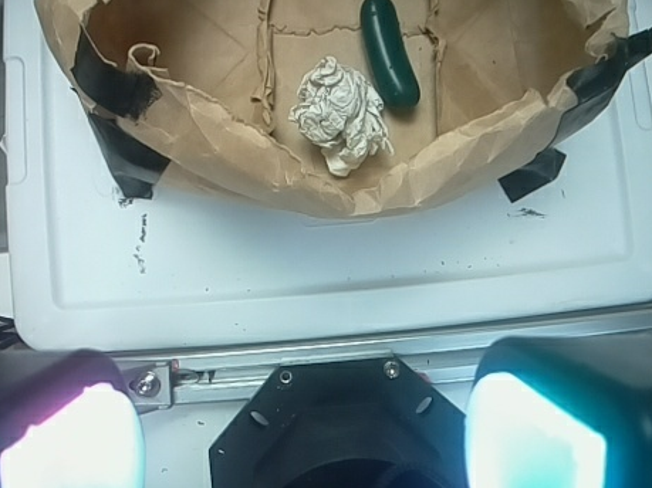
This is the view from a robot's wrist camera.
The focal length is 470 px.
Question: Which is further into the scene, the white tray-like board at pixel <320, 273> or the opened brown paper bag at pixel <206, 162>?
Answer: the white tray-like board

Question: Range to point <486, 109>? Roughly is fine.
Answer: 0.28m

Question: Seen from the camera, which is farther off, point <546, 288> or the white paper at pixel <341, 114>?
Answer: point <546, 288>

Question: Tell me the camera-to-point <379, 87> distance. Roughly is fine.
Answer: 0.27m

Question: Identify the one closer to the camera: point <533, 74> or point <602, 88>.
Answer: point <602, 88>

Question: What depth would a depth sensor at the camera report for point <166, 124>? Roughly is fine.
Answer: 0.16m

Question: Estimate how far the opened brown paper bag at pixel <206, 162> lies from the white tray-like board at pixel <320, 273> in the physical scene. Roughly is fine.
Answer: 0.13m

